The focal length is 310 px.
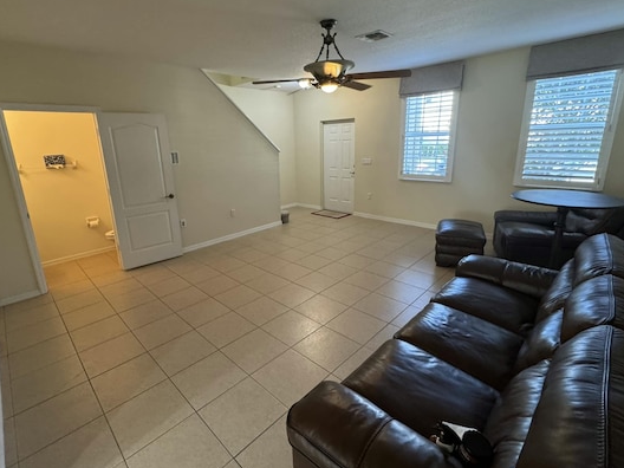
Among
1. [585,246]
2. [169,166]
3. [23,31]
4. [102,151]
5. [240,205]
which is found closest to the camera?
[585,246]

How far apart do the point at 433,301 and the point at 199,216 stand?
11.7 ft

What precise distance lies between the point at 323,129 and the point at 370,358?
18.8 feet

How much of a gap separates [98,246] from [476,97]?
6082 millimetres

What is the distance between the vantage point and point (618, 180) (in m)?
3.83

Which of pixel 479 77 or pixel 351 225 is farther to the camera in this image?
pixel 351 225

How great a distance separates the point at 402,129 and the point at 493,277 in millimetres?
3715

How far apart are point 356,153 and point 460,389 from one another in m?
5.16

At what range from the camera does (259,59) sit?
3.75 m

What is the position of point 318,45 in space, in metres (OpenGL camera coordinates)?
(0.06, 2.14, -3.36)

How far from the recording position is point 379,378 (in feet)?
4.84

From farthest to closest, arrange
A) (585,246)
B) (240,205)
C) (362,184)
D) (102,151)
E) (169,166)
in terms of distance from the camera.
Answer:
(362,184)
(240,205)
(169,166)
(102,151)
(585,246)

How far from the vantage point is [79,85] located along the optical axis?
3160 mm

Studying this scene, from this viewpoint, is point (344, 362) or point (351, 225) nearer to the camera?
point (344, 362)

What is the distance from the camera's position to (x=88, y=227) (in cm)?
431

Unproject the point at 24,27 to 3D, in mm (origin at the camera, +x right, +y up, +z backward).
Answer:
(-2506, 1797, -2402)

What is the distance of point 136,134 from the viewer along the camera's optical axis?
3.64 meters

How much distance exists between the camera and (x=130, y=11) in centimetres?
226

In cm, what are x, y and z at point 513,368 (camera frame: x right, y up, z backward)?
(99, -65, -162)

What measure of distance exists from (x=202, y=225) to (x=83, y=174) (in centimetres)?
181

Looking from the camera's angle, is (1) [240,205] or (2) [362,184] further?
(2) [362,184]

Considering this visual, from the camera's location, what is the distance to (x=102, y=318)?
282 cm

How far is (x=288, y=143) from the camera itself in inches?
277
